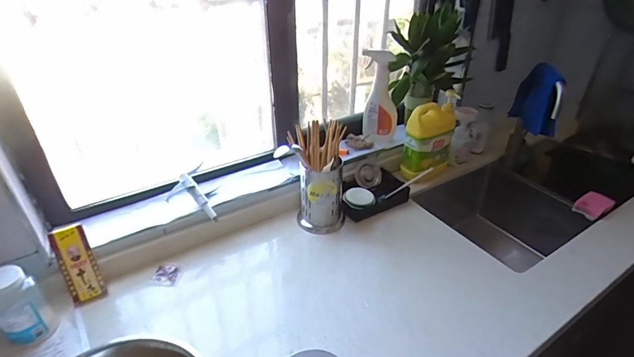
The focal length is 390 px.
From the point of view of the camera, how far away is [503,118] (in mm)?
1233

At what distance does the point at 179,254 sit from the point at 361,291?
16.31 inches

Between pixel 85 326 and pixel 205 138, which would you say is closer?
pixel 85 326

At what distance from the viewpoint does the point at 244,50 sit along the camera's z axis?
3.360 feet

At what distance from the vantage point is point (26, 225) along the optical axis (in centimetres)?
72.3

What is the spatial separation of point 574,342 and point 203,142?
128.2cm

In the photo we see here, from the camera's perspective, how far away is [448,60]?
1.075m

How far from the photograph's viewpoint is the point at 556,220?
1320 mm

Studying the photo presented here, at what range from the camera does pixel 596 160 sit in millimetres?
1221

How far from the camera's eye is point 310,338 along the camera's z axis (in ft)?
2.297

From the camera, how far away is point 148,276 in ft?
2.777

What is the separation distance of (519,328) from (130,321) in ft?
3.679

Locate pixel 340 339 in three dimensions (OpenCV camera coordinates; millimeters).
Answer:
(44, 293, 703)

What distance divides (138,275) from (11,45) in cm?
59.0

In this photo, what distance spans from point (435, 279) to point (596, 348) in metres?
0.719

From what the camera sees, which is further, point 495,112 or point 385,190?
point 495,112

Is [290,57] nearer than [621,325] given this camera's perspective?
Yes

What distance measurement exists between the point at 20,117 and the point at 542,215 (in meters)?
1.461

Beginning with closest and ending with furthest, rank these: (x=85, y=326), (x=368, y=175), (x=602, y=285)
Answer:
1. (x=85, y=326)
2. (x=602, y=285)
3. (x=368, y=175)

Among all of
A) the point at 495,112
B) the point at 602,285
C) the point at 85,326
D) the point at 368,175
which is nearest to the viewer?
the point at 85,326

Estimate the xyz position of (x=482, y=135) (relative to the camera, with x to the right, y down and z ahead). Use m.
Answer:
(0.539, -0.140, 1.261)

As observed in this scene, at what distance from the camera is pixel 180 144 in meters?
1.173

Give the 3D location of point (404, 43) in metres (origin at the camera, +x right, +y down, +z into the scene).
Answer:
(0.229, -0.353, 1.030)
